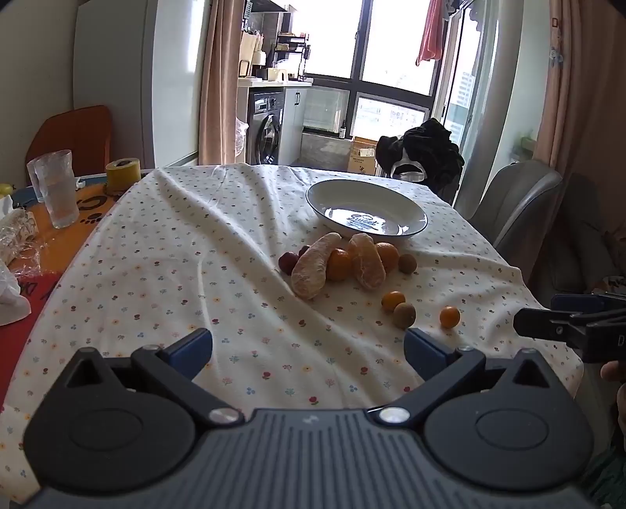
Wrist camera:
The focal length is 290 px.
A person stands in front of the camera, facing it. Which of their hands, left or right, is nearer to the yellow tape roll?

Right

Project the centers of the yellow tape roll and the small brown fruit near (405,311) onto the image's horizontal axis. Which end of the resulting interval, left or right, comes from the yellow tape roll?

Left

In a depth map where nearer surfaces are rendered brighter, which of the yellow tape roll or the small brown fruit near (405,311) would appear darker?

The yellow tape roll

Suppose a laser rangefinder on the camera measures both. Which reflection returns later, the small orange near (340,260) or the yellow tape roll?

The yellow tape roll

